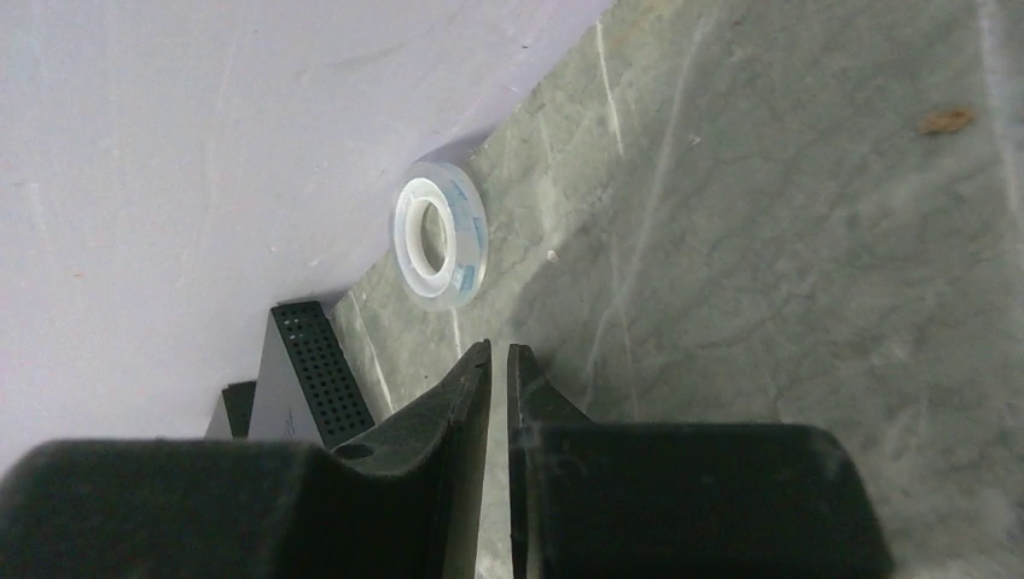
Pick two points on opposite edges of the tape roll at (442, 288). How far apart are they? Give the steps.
Actual span: about 4.9 cm
Edges: (440, 164), (440, 309)
Apparent span = 309 - 164 = 145 px
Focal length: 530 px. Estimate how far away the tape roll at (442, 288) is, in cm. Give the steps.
Depth = focal length * actual span / apparent span = 530 * 4.9 / 145 = 17.9 cm
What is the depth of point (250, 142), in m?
0.140
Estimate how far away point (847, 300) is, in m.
0.088
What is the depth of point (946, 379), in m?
0.079
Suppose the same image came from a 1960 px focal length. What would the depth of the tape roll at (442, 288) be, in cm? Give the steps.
Depth = focal length * actual span / apparent span = 1960 * 4.9 / 145 = 66.2 cm
